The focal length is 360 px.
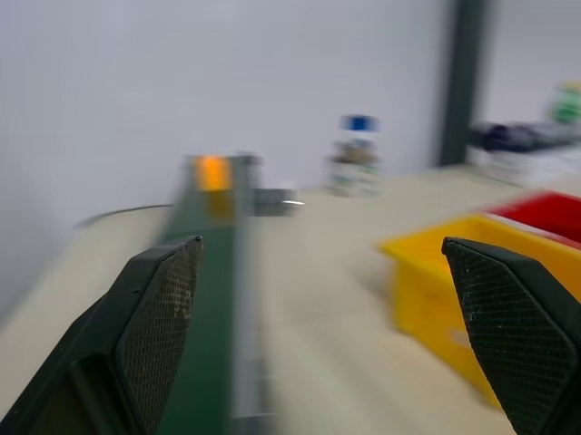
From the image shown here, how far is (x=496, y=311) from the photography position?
0.077m

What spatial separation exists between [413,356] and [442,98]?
714 mm

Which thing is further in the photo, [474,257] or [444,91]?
[444,91]

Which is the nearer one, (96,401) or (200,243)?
(96,401)

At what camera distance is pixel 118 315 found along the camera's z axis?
0.062m

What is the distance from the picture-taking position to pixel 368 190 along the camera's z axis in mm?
629

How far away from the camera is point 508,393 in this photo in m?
0.074

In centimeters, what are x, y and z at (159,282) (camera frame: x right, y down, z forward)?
(-2.7, 1.3, 7.2)

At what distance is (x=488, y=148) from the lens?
2.470 ft

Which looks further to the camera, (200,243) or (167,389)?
(200,243)

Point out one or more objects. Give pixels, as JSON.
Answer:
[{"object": "block", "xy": [212, 169]}]

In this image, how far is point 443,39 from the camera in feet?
2.573

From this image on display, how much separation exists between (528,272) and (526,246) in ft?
0.892

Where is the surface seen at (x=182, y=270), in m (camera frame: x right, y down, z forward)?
(-0.026, 0.012, 0.087)

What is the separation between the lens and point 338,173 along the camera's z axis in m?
0.670

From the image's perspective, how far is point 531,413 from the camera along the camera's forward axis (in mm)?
66

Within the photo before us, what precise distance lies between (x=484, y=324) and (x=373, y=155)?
58.0 centimetres

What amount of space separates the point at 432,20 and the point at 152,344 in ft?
2.950
